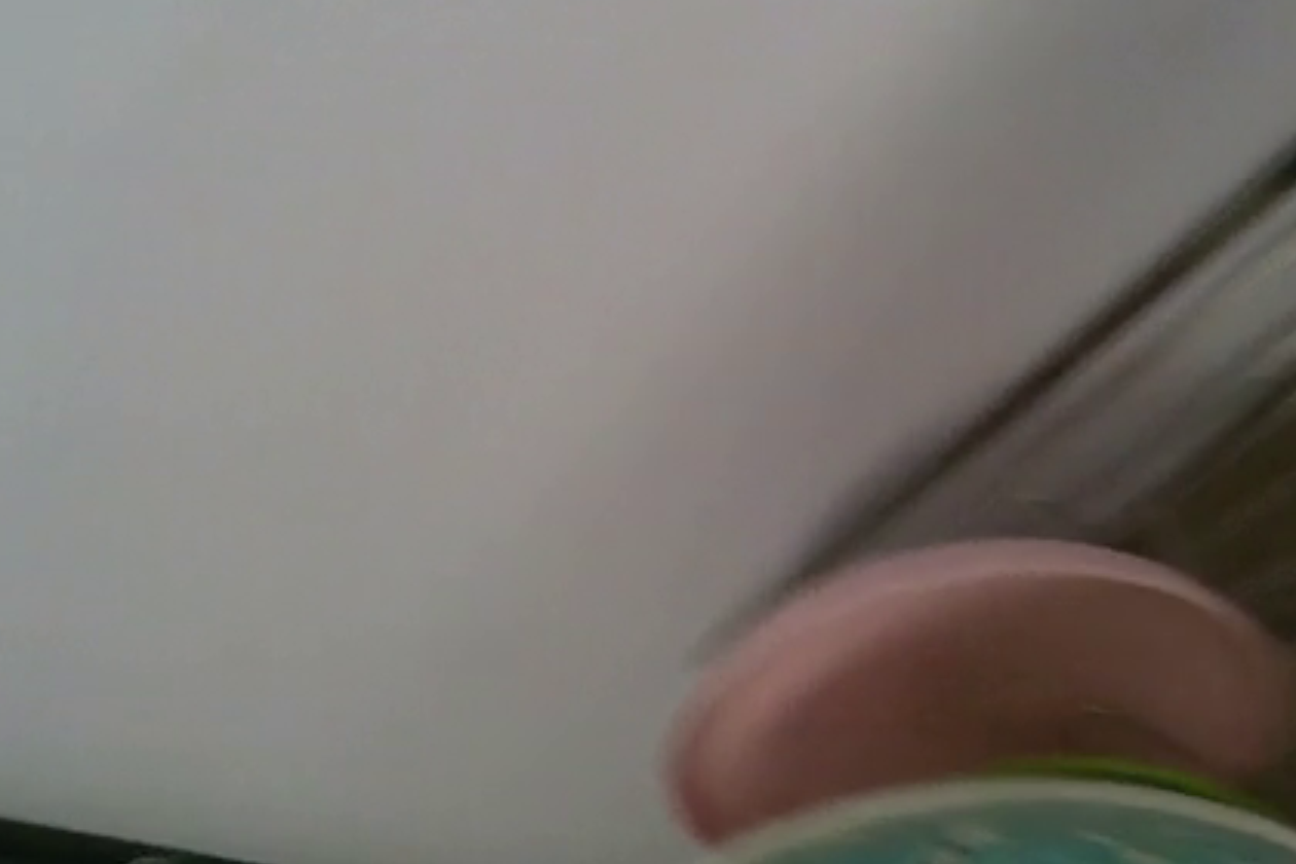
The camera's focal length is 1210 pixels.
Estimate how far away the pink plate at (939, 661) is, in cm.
36.7
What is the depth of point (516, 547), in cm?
47.2
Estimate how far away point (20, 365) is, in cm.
37.1
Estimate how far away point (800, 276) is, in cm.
41.0
